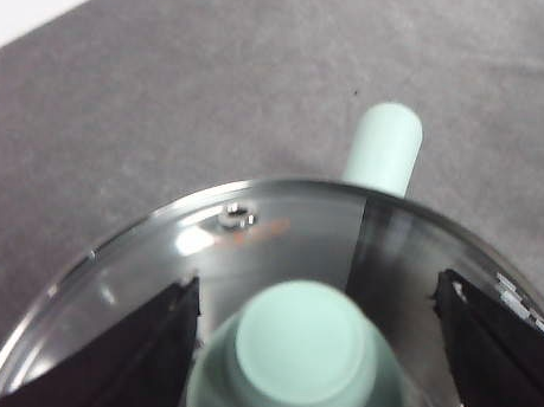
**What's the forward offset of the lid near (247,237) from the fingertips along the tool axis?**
2.6 inches

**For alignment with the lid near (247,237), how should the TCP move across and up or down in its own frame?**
left by 1.0 inches, then down by 0.9 inches

